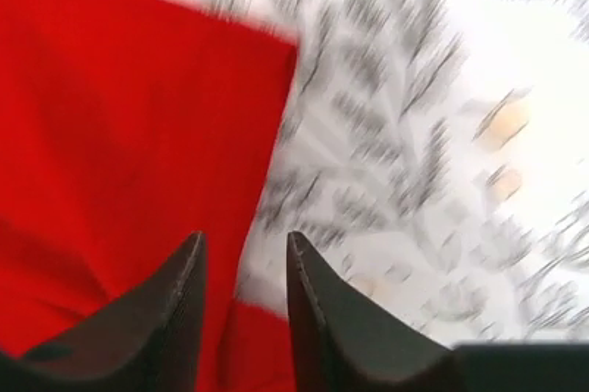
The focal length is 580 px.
The lateral correction needed for the red cloth at (9, 132) is to the left.
The approach-axis offset between the TCP and the red cloth at (9, 132) is 49 mm.
